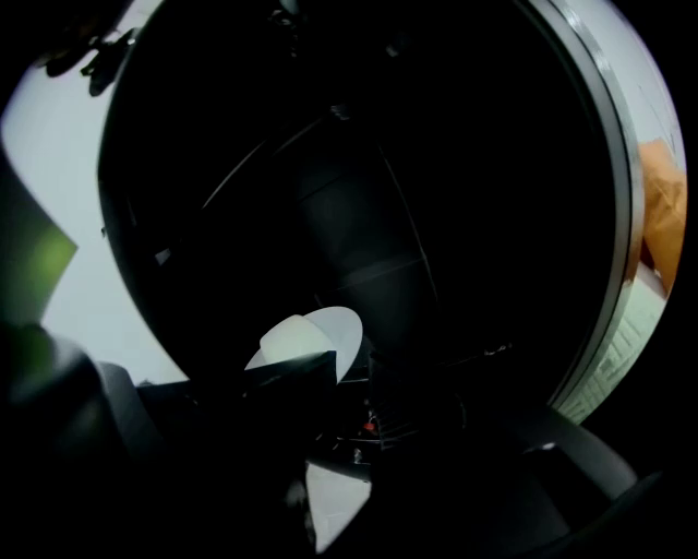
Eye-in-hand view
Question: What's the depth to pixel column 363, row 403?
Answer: I'd say 38.8 centimeters.

